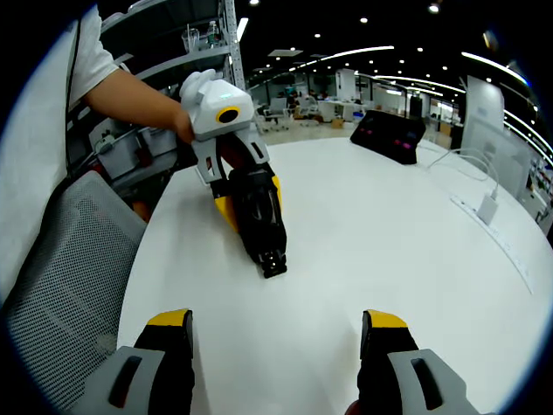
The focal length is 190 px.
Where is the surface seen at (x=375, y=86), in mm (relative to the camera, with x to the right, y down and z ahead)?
(2888, -3660, 4034)

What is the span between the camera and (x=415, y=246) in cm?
18.2

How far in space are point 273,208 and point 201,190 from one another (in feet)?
0.831

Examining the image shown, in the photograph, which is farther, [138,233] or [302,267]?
[138,233]

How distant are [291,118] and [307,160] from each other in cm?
476.3

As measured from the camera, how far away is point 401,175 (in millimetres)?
342

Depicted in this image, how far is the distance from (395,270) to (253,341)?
160mm

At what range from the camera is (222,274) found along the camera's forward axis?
190mm

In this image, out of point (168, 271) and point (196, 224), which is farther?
point (196, 224)

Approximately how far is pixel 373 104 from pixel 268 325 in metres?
5.851

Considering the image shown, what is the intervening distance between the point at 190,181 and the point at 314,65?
6.031 m

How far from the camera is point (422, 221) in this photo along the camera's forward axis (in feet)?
0.709

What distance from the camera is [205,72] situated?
0.170 meters

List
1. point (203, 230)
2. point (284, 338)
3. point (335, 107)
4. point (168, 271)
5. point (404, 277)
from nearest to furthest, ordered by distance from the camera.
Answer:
point (284, 338)
point (404, 277)
point (168, 271)
point (203, 230)
point (335, 107)

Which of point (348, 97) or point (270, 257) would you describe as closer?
point (270, 257)

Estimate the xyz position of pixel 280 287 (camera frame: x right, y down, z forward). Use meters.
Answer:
(0.004, 0.078, 0.171)

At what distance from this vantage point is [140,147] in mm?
968

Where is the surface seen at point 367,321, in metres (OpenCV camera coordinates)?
(0.056, 0.068, 0.087)

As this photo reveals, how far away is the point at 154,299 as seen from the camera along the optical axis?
0.529 feet

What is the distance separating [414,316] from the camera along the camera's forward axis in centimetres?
11.4

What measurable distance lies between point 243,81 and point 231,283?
998 millimetres

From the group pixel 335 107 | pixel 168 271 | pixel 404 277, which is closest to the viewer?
pixel 404 277

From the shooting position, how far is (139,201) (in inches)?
45.73
